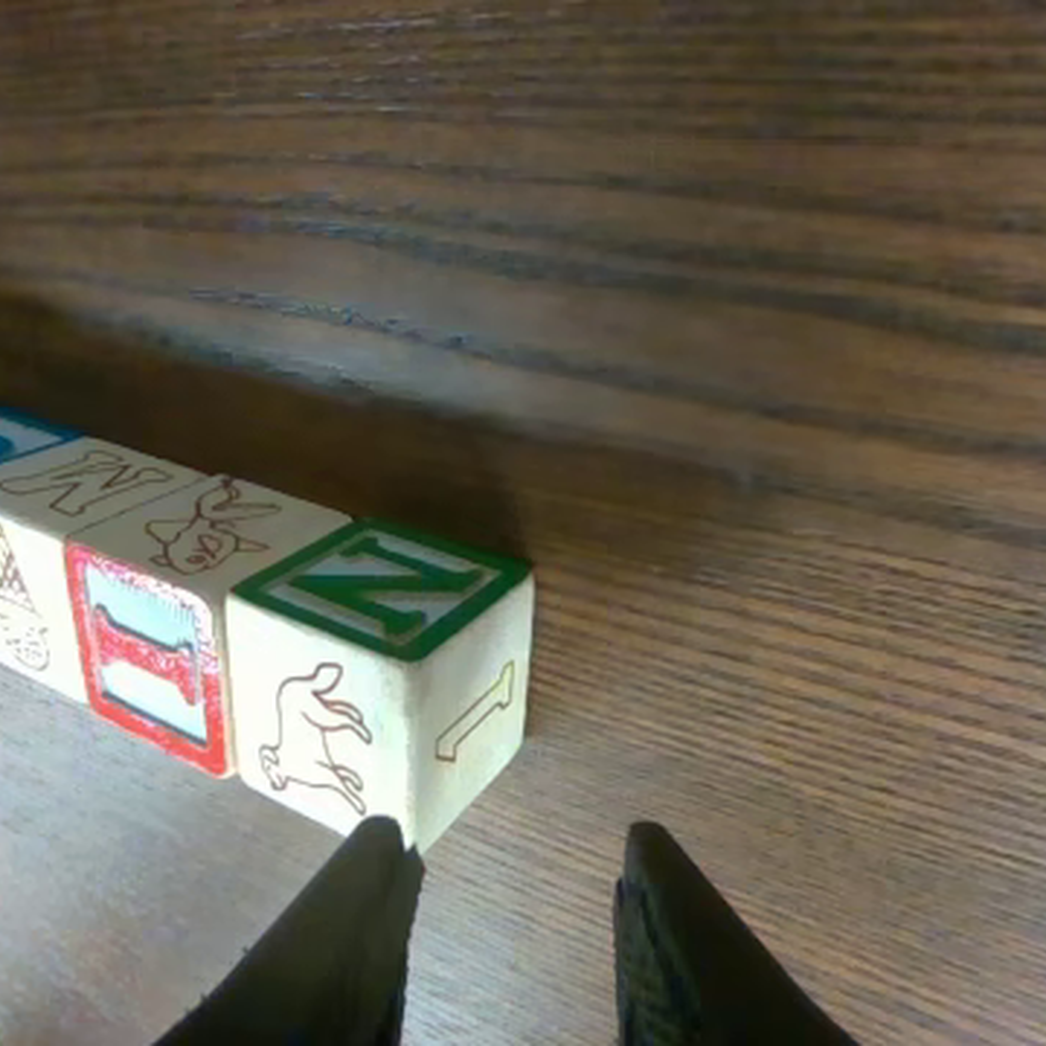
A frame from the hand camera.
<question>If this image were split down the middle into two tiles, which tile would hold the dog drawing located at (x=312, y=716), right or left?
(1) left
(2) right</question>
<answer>1</answer>
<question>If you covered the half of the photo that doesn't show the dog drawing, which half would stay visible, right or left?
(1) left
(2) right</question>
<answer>1</answer>
